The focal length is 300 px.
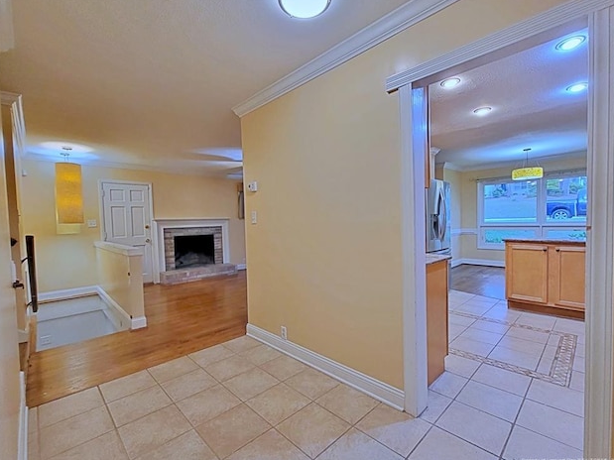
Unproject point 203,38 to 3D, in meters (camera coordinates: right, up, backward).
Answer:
(-0.63, 1.17, -1.81)

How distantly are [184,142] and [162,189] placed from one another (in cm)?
230

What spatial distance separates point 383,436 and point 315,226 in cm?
138

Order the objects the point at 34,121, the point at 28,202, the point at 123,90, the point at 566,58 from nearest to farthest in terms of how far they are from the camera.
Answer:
the point at 566,58, the point at 123,90, the point at 34,121, the point at 28,202

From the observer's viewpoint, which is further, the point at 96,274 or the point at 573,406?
the point at 96,274

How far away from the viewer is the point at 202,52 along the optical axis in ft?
6.45

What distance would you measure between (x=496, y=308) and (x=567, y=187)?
3.99m

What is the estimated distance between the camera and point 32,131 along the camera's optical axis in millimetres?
3524

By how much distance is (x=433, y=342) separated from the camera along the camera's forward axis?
213 cm

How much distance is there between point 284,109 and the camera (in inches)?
98.1

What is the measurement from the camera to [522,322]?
10.6 feet

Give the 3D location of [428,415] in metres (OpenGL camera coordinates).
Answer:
(0.72, -1.10, -1.75)

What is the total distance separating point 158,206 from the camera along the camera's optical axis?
6.00 meters

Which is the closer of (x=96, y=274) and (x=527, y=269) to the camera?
(x=527, y=269)

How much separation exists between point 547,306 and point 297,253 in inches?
124

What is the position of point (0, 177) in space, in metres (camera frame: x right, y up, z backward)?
(-1.38, 0.24, -1.36)

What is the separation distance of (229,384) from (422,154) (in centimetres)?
204

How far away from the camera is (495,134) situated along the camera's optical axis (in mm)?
4137

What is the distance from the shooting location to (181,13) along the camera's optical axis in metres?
1.59

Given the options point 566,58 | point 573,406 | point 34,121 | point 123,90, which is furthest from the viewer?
point 34,121

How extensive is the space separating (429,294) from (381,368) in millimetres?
596

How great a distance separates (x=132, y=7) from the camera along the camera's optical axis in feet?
5.05
